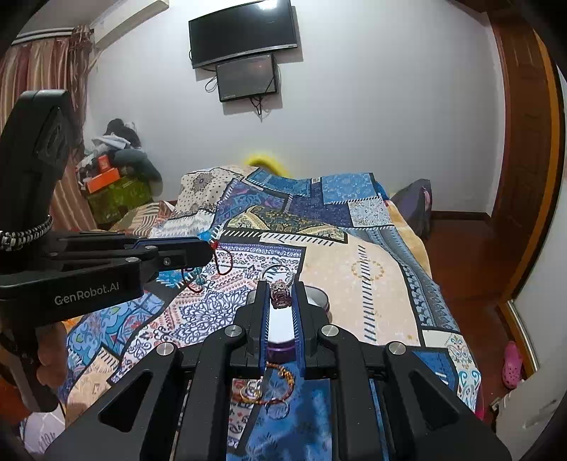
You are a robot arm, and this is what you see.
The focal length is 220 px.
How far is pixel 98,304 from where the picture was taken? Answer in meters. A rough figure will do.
~0.07 m
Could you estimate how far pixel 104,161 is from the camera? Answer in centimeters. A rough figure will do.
~118 cm
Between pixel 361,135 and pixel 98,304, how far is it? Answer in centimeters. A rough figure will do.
~153 cm
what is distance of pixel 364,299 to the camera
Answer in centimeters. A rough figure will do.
~27 cm
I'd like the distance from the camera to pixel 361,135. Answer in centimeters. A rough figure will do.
~128 cm
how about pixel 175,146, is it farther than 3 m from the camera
no
